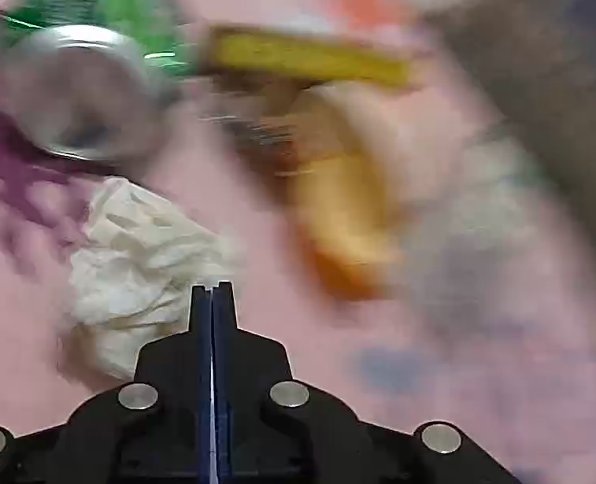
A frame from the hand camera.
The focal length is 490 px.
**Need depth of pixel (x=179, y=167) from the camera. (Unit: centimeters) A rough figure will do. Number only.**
23

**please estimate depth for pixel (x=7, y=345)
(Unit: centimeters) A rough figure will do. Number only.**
14

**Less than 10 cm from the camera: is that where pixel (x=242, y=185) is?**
no

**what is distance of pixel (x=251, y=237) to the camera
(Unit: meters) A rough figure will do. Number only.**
0.23

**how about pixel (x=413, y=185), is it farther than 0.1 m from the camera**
yes

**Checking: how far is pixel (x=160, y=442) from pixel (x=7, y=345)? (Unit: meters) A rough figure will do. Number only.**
0.10

